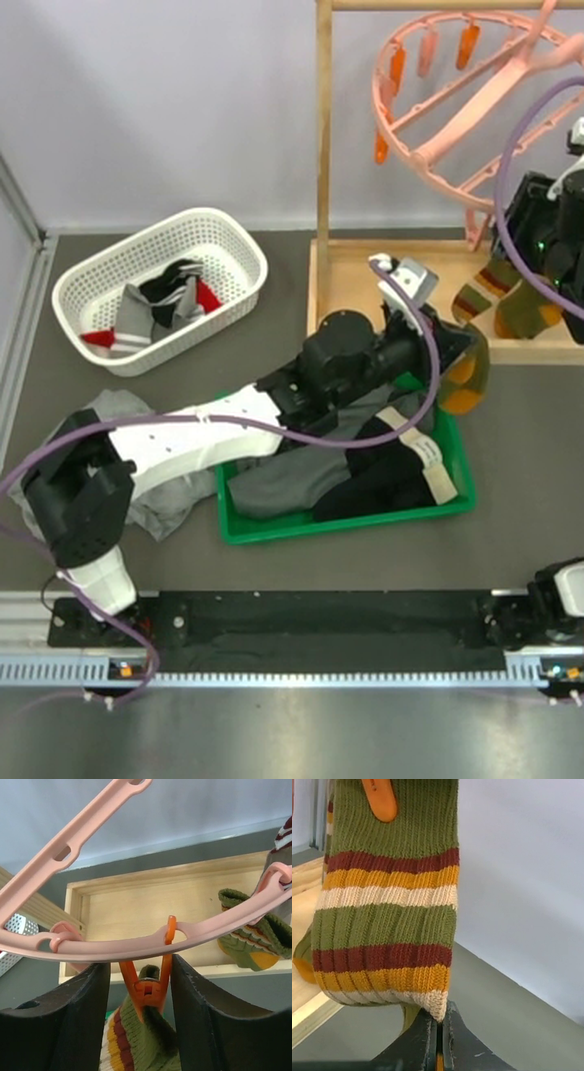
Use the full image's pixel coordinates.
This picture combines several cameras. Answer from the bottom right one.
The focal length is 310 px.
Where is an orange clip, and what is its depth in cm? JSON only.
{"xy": [379, 799], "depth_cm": 14.1}
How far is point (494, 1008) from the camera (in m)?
0.542
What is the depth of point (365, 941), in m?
0.131
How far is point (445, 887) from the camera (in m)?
0.129
